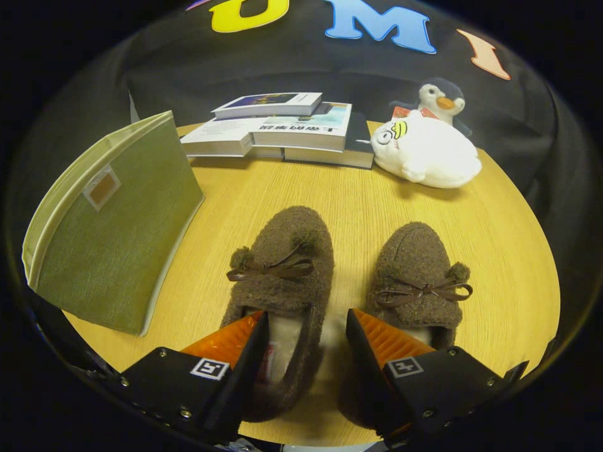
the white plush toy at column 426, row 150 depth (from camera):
25.3 centimeters
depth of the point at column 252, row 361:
8.6 centimeters
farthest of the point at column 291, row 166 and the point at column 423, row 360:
The point at column 291, row 166
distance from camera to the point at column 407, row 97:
47.9 centimeters
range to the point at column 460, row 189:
30.1 centimeters
